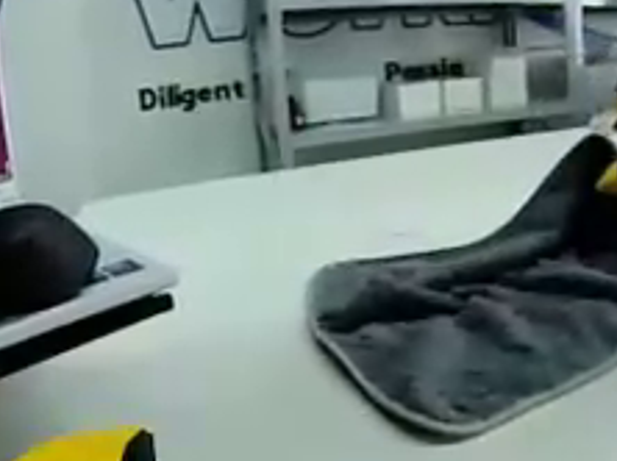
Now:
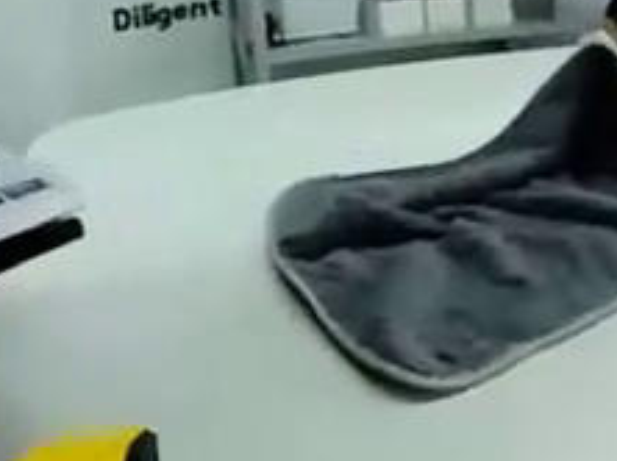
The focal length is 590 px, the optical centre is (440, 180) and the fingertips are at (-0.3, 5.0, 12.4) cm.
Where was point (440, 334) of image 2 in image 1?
[458, 390]
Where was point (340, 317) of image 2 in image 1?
[373, 378]
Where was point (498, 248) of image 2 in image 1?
[509, 321]
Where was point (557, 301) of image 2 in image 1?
[559, 363]
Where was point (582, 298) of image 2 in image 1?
[581, 360]
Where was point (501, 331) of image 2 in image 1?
[510, 387]
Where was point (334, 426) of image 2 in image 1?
out of view
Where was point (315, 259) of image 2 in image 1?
[350, 332]
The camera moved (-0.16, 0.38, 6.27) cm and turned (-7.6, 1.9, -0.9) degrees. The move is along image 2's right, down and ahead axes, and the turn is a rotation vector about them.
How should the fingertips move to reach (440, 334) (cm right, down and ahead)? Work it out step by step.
Match in image 1: (458, 390)
Lens distortion: too large to triangulate
Depth ≈ 29.1 cm
Right of the camera ≈ 0.0 cm
Down from the camera ≈ 7.8 cm
Offset = (right, down, depth) - fingertips = (0.0, 7.8, 29.1) - (-0.3, 5.0, 12.4) = (0.3, 2.8, 16.7) cm
Would the fingertips close on that exact spot? no
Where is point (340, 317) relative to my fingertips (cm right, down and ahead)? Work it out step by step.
Match in image 1: (373, 378)
Lens distortion: too large to triangulate
Depth ≈ 30.5 cm
Right of the camera ≈ -5.3 cm
Down from the camera ≈ 7.4 cm
Offset = (right, down, depth) - fingertips = (-5.3, 7.4, 30.5) - (-0.3, 5.0, 12.4) = (-5.0, 2.4, 18.1) cm
Would the fingertips close on that exact spot? no
